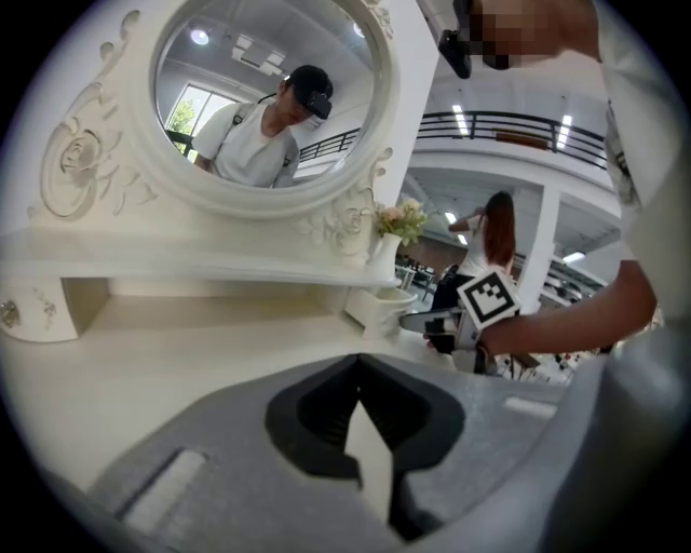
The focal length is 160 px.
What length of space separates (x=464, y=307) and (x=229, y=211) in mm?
366

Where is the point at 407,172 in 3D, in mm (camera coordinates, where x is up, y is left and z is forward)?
(1802, -993, 2525)

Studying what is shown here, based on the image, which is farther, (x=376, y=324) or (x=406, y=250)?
(x=406, y=250)

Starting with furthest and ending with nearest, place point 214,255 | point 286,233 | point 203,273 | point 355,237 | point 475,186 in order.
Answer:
point 475,186 > point 355,237 > point 286,233 > point 214,255 > point 203,273

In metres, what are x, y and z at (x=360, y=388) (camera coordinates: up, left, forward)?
(-0.075, -0.006, 0.094)

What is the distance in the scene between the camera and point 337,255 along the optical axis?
387 millimetres

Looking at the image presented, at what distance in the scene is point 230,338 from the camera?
170mm

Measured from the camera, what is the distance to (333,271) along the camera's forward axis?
0.939ft

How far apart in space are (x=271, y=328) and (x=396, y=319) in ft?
0.719

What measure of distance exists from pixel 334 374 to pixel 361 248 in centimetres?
38.3

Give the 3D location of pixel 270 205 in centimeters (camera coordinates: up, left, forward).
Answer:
(11.1, 13.0, 23.7)

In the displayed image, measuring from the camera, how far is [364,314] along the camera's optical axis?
0.946 ft

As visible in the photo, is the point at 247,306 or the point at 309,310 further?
the point at 309,310

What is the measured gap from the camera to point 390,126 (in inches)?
13.00

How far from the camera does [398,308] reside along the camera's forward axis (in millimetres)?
293

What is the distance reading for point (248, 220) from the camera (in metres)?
0.229

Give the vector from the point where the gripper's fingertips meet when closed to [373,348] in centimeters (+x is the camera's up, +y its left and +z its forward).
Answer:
(-6.9, -2.8, 14.4)

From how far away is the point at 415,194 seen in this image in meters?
3.443

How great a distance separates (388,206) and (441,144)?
252.1cm

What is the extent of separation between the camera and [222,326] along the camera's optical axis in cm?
18.3

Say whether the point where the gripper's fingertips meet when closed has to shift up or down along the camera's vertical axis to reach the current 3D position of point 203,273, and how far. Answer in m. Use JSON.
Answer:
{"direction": "up", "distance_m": 0.054}

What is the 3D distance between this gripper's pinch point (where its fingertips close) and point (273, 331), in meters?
0.166

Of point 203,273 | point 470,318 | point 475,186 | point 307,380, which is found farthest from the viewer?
point 475,186

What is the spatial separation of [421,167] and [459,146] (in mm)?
665

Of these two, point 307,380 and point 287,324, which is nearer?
point 307,380

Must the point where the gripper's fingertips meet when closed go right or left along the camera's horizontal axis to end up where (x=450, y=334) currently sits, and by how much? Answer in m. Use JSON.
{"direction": "right", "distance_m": 0.145}

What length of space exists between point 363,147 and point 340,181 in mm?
109
